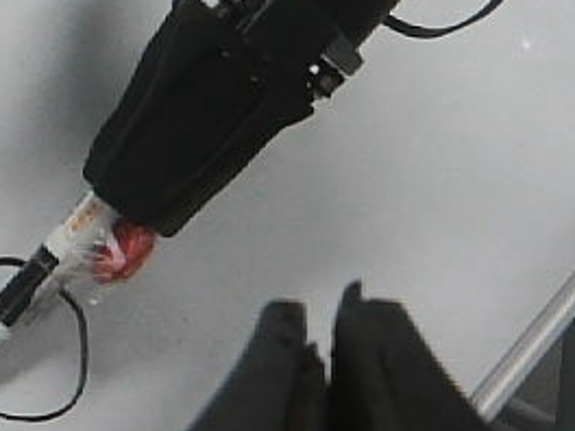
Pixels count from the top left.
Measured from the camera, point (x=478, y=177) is 0.538 metres away.
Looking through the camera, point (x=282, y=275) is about 0.460 metres away.
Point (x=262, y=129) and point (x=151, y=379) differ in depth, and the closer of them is point (x=262, y=129).
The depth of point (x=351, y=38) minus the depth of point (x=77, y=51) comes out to -0.075 metres.
